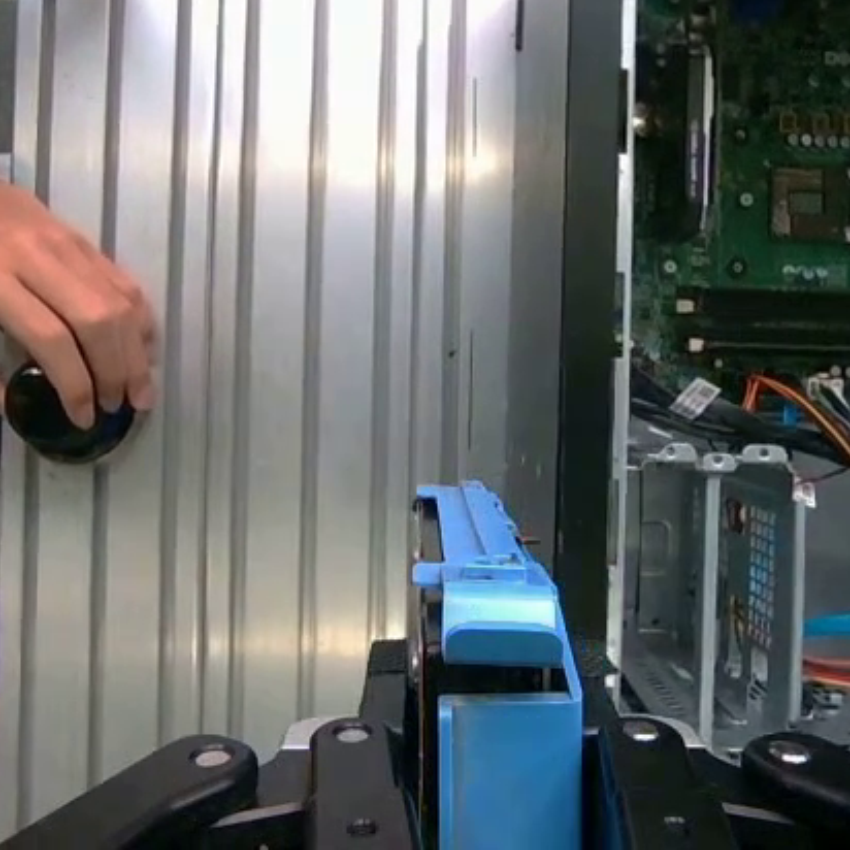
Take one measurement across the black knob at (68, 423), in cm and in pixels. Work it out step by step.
True size ≈ 6.1 cm
Edges: (6, 397), (119, 444)
Size in pixels = √((119 - 6)² + (444 - 397)²) = 122 px
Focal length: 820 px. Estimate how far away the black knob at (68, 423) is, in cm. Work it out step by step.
Depth = focal length × true size / size in pixels = 820 × 6.1 / 122 = 41.0 cm
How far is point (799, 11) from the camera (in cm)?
45.7
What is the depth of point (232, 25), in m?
0.476
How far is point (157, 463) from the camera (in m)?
0.468
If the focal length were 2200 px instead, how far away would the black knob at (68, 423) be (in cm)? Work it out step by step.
Depth = focal length × true size / size in pixels = 2200 × 6.1 / 122 = 110.0 cm
